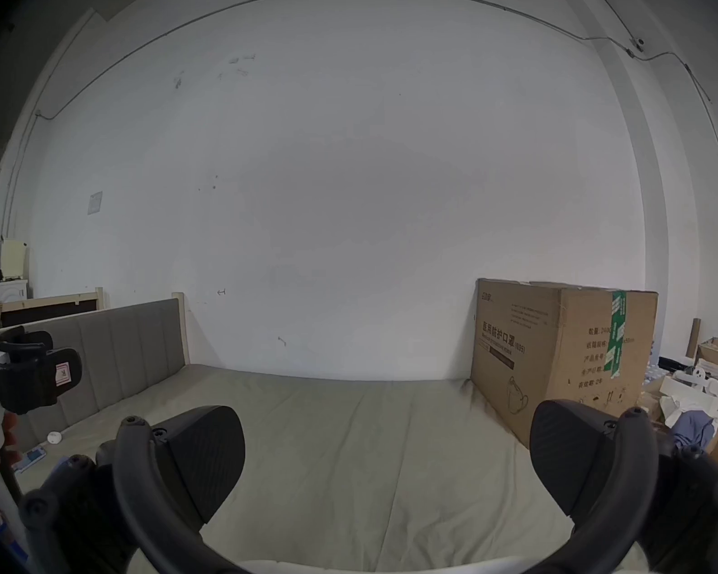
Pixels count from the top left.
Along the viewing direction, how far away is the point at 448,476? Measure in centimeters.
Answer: Approx. 50.6 cm
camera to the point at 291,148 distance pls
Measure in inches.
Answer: Approx. 44.6 in
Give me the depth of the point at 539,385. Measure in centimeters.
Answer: Approx. 57.4 cm
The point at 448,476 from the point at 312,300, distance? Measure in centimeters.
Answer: Approx. 89.6 cm
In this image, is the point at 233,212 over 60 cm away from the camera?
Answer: Yes
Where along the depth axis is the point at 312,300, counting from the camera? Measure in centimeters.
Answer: Approx. 117.2 cm
